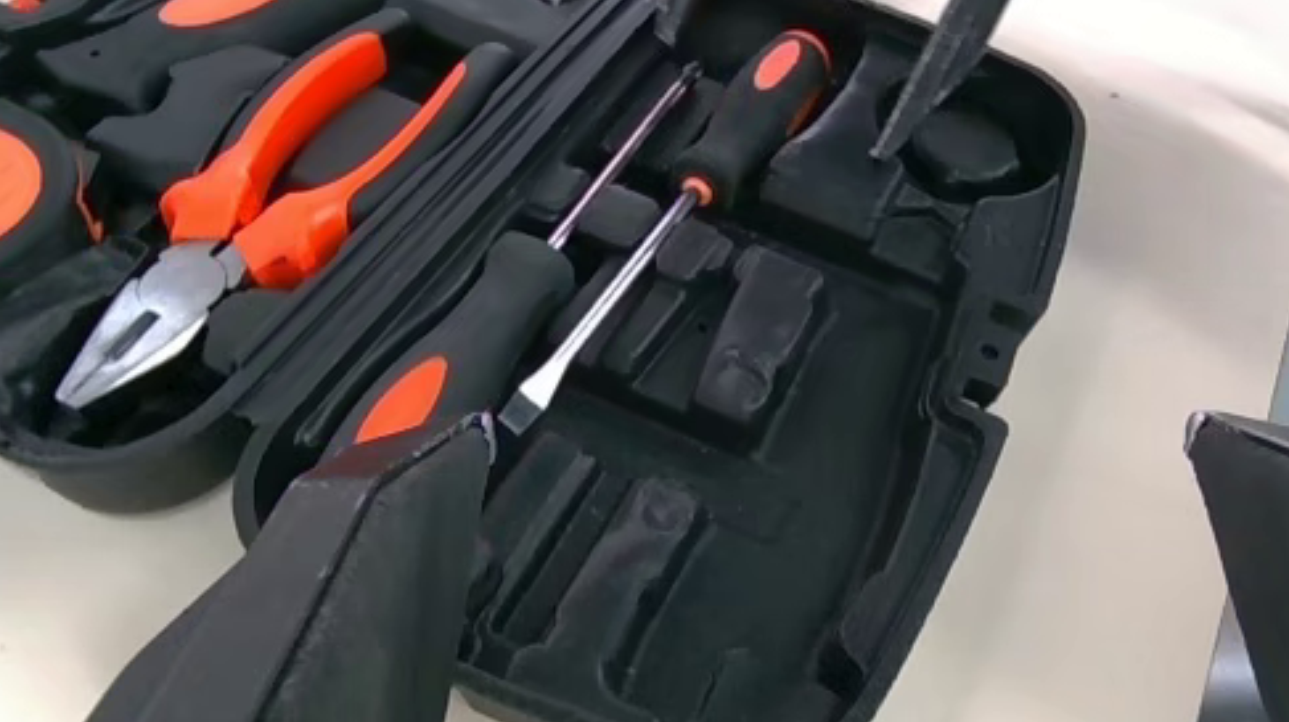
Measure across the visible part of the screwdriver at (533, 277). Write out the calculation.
True size ≈ 2.1 cm
Endpoints: (494, 243), (562, 302)
Apparent size = √((562 − 494)² + (302 − 243)²) = 90 px
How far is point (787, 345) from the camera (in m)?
0.254
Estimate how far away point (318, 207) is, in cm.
24.8
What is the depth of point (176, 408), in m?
0.231
